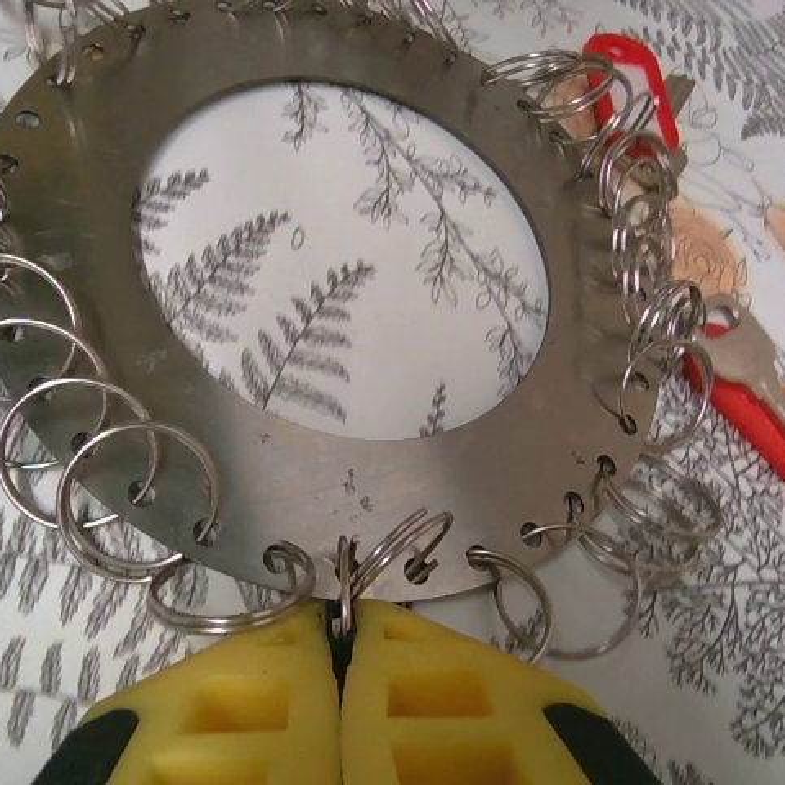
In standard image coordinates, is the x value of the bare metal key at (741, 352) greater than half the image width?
Yes

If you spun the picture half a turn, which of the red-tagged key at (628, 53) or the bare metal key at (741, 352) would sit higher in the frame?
The bare metal key

